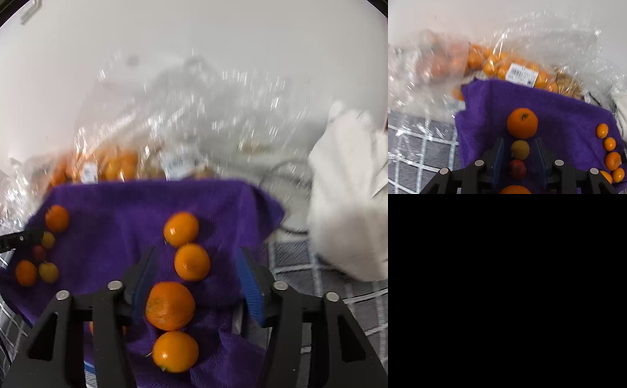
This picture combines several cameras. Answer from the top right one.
The red fruit @ (517, 168) sits 11 centimeters from the camera.
The camera is separated from the surface at (480, 111) by 14 centimeters.
Out of the small yellow-green fruit @ (520, 149) and the surface at (491, 54), the one further from the camera is the surface at (491, 54).
Looking through the camera, the purple towel @ (559, 115) is about 21 centimeters away.
Given the surface at (557, 67) and the surface at (488, 181), the farther one from the lens is the surface at (557, 67).
The z-distance from the camera to the surface at (562, 168) is 6 centimeters.
The z-distance from the camera to the surface at (589, 133) is 20 centimeters.
